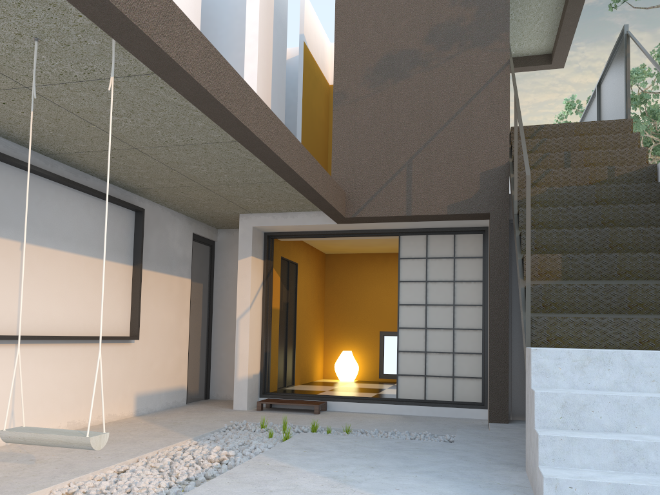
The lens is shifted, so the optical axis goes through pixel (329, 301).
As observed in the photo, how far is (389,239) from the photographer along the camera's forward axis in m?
7.92

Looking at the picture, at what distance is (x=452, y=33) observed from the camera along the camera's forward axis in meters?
5.63

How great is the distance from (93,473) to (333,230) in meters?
3.90

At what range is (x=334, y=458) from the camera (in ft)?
11.8

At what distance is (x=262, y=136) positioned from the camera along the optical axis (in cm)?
356

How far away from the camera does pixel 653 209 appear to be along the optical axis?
4199 millimetres

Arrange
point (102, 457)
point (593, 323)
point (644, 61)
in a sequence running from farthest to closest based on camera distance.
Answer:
point (644, 61) > point (102, 457) > point (593, 323)

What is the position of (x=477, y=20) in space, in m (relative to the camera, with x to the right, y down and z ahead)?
(1.44, -2.75, 5.58)

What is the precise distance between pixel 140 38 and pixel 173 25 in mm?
232

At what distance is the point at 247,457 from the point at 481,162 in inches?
138

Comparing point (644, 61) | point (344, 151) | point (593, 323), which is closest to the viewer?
point (593, 323)

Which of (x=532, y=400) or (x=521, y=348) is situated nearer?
(x=532, y=400)

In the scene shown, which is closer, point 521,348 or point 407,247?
point 521,348

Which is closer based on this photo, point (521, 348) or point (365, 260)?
point (521, 348)

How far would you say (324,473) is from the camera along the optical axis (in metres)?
3.20

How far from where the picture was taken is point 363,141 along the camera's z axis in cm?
579

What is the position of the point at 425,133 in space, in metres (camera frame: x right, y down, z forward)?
(0.95, -1.66, 5.63)

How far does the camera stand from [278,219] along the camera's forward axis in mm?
6300

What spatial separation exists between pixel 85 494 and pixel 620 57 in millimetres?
6368

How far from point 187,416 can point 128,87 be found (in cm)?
344

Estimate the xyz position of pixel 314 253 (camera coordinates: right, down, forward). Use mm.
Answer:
(-243, -735, 8771)

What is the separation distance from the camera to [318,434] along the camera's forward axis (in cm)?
446

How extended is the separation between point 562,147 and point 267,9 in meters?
3.85
